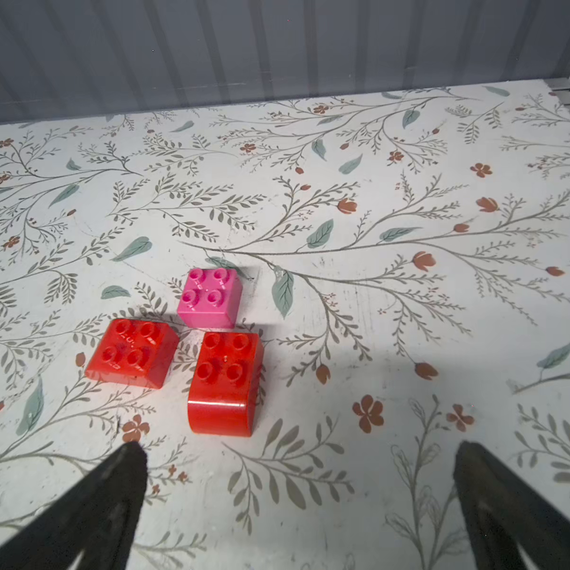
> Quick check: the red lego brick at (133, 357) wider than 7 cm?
no
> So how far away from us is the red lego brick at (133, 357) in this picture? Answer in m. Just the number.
0.181
